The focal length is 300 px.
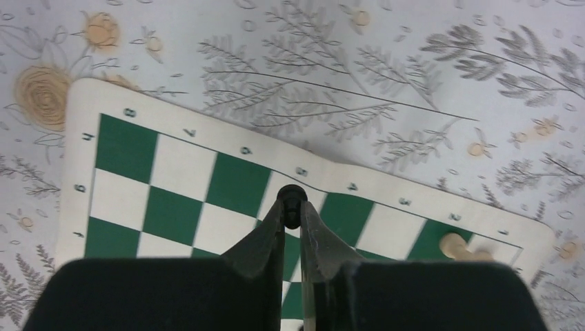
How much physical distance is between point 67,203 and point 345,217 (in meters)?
0.189

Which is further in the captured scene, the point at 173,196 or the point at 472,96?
the point at 173,196

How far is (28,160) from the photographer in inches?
7.58

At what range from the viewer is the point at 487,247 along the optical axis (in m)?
0.207

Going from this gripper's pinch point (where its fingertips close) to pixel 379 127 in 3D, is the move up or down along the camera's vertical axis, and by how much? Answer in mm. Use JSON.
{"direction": "up", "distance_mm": 43}

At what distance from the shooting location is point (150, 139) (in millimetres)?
186

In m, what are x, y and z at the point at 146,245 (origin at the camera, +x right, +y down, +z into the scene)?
(-0.106, 0.055, 0.211)

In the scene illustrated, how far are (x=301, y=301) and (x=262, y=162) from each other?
0.368 ft

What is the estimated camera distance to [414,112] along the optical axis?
17.9 centimetres

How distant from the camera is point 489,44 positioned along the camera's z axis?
166mm

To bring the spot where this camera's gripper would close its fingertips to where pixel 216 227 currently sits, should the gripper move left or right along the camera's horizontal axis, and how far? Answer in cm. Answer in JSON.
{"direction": "left", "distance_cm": 5.4}

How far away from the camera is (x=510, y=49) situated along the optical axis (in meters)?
0.167

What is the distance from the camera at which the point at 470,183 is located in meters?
0.193

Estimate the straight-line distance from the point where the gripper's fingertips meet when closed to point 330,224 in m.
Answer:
0.062

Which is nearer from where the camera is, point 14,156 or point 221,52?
point 221,52

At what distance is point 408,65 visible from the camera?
17.0 centimetres

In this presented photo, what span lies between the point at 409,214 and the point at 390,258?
36mm

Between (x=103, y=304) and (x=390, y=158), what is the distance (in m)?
0.178

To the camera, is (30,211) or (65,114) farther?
(30,211)

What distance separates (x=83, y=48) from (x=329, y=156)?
15.7cm

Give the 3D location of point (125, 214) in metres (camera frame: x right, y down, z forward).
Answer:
(-0.116, 0.032, 0.203)

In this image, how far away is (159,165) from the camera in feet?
0.627

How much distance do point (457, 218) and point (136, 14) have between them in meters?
0.233

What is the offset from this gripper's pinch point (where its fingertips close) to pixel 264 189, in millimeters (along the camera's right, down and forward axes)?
(-19, -5, 46)

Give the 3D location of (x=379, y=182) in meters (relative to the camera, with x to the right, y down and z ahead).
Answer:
(0.054, 0.009, 0.192)
